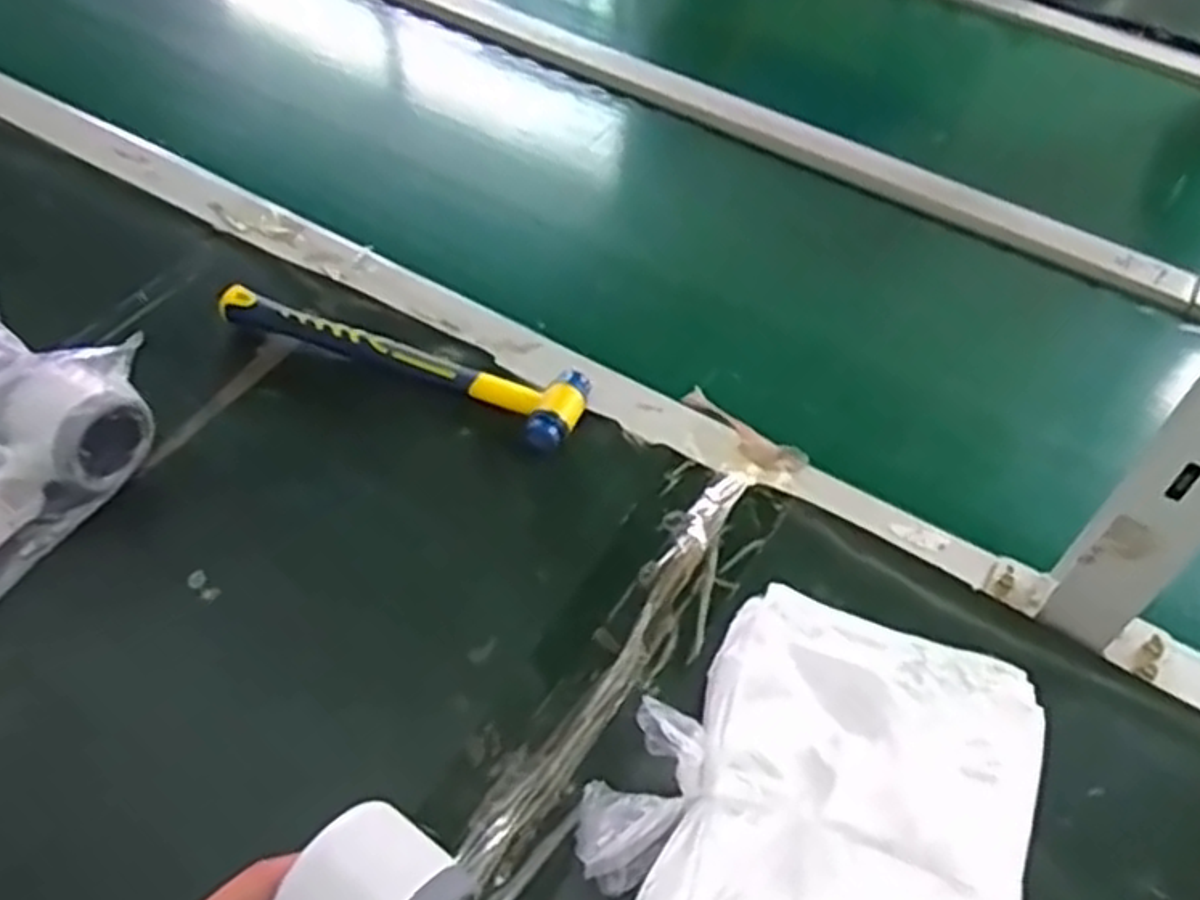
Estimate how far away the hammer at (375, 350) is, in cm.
63.2
